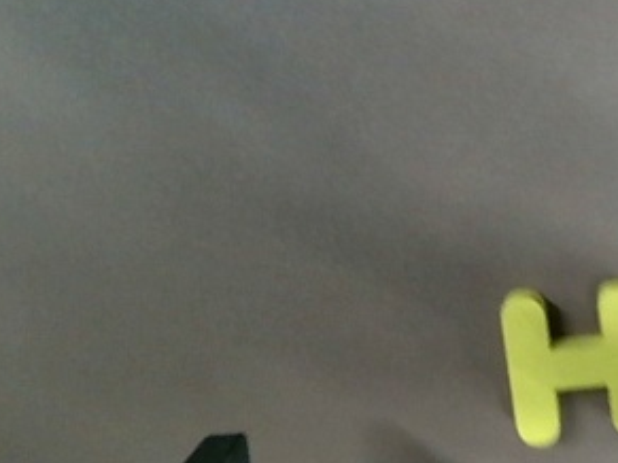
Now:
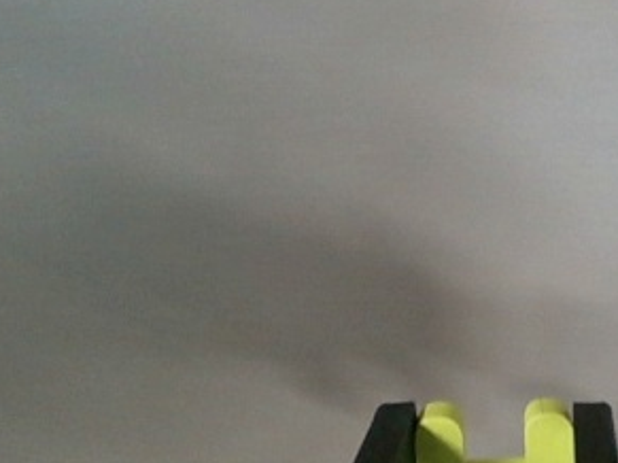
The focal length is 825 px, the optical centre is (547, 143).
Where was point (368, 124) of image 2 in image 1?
out of view
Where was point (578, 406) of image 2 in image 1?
on the gripper
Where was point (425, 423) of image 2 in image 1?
on the gripper
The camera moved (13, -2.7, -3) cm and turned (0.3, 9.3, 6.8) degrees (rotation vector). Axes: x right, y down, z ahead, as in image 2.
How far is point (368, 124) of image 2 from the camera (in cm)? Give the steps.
Same point in image 1: out of view, so can't triangulate
Depth by eye: about 20.7 cm
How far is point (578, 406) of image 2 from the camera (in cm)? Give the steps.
Same point in image 1: it moves with the camera, so can't triangulate
Depth by eye: about 15.6 cm
